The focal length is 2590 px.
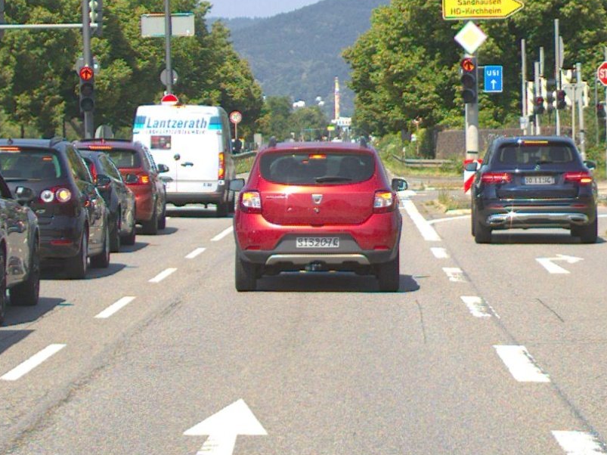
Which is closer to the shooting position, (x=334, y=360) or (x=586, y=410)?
(x=586, y=410)

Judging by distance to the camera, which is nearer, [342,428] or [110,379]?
[342,428]

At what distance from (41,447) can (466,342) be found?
7101mm

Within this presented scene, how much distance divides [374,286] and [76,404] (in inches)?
470

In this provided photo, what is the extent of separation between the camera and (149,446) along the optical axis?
13.2m

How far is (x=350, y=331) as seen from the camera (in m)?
21.0

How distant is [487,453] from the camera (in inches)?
505

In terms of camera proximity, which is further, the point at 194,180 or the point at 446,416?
the point at 194,180

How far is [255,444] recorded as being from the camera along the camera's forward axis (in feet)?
43.2

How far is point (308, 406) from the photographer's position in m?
15.2

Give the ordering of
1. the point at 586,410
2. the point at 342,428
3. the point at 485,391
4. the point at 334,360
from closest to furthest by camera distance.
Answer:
the point at 342,428, the point at 586,410, the point at 485,391, the point at 334,360

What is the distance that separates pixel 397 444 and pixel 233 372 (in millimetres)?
4274

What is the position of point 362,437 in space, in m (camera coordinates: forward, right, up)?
(13.54, 0.31, -1.09)

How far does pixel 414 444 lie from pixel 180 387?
11.5 ft

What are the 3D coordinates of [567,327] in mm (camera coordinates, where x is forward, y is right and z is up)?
(21435, 2185, -824)

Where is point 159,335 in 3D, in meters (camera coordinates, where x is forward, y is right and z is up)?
(20.63, -1.14, -0.86)

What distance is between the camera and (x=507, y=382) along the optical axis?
16538mm

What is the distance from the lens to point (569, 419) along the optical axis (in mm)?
14332

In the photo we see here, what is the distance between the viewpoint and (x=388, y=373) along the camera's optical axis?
1741 cm

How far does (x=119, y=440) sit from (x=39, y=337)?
22.8ft

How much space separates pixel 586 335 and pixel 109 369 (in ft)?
15.2

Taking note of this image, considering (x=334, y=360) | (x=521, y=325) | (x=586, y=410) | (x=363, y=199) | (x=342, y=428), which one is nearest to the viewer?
(x=342, y=428)

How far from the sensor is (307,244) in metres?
26.2
